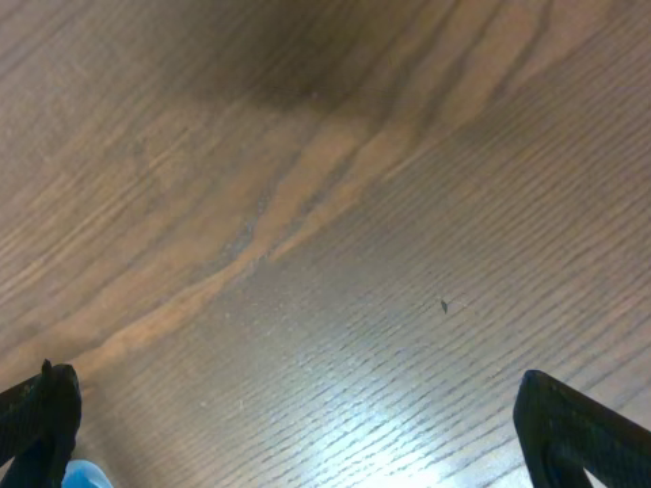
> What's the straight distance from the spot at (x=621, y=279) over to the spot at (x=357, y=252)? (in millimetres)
Approximately 131 mm
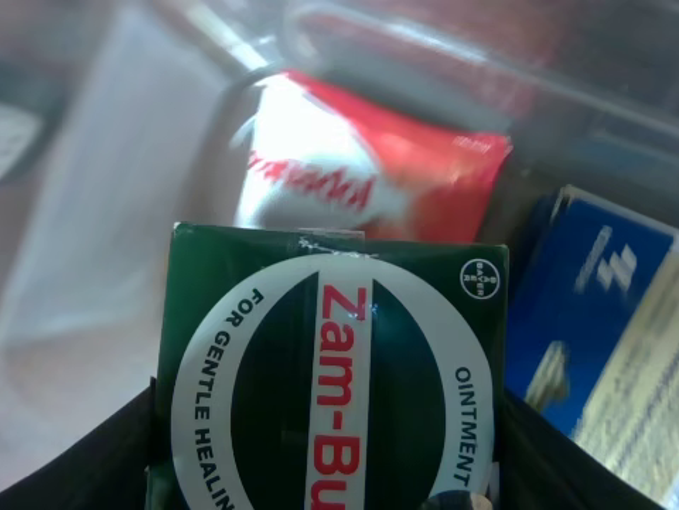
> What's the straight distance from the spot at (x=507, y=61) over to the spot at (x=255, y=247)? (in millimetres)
Approximately 120 mm
